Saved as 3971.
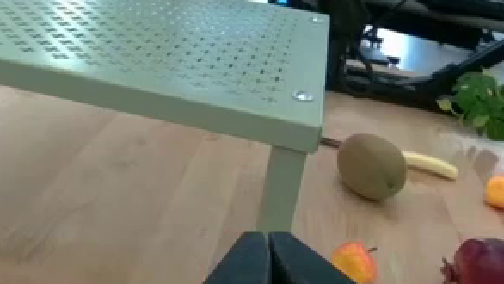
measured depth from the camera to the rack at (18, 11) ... 292 mm
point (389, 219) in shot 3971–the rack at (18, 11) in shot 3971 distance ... 326 mm
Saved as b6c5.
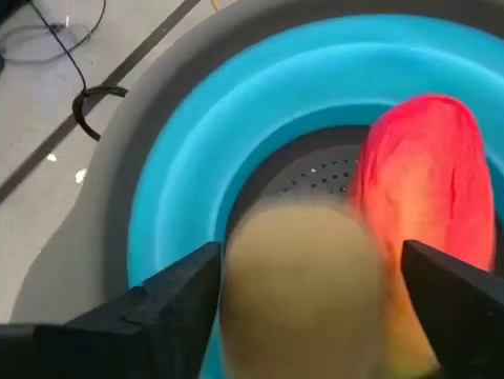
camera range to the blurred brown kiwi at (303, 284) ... 99 mm
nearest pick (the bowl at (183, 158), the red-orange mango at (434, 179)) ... the red-orange mango
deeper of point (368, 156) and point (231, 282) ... point (368, 156)
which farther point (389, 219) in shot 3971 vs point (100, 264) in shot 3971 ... point (389, 219) in shot 3971
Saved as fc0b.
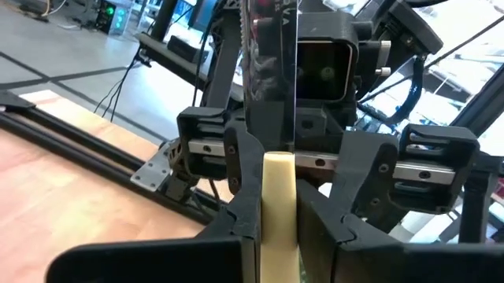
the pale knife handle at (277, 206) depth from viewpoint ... 89 mm
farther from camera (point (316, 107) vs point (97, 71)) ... point (97, 71)
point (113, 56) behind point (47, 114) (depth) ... 2888 mm
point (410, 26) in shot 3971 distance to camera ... 1115 mm
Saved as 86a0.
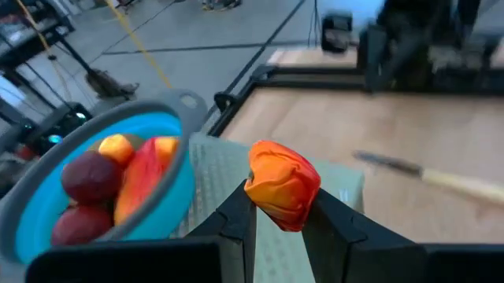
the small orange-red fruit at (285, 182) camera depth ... 84 mm
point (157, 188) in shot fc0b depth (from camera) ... 468 mm
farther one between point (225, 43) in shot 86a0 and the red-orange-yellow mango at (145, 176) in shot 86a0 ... point (225, 43) in shot 86a0
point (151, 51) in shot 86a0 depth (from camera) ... 3912 mm
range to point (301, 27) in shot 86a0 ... 2707 mm
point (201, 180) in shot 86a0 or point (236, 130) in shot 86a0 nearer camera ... point (201, 180) in shot 86a0
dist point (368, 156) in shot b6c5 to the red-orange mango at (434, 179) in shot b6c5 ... 25 mm
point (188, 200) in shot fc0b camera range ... 488 mm
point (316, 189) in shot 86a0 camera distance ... 87 mm
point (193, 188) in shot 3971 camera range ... 454 mm
